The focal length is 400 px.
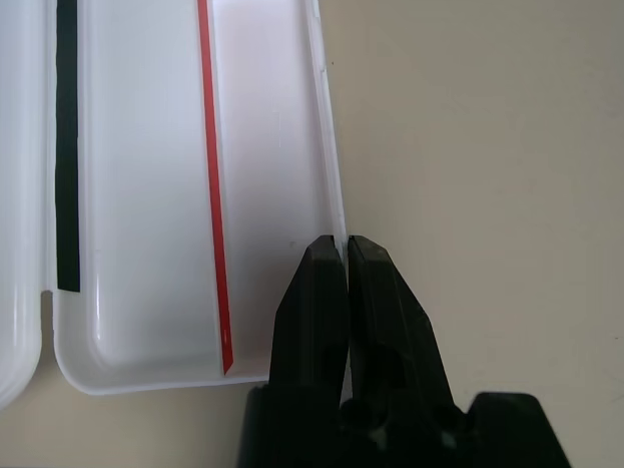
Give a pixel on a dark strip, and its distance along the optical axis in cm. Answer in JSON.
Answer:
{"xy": [66, 143], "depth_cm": 12.6}

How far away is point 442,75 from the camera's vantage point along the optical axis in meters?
0.131

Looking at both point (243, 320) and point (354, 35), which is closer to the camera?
point (243, 320)

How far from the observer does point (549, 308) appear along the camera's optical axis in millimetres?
116

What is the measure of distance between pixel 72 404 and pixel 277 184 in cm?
9.0

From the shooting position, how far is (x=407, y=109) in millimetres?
129

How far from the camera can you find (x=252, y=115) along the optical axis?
12.7 centimetres

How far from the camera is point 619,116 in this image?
0.127 meters

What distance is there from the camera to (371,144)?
0.419 ft

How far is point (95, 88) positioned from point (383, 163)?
98mm

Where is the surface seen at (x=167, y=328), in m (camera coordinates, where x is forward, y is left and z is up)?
(0.114, 0.042, -0.027)

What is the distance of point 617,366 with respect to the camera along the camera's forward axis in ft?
0.363

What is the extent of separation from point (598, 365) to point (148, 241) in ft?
0.447

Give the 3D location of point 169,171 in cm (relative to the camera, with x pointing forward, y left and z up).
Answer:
(12.4, 4.5, 2.0)

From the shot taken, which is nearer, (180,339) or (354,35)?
(180,339)

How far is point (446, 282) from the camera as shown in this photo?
11.7cm

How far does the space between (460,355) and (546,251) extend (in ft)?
0.137
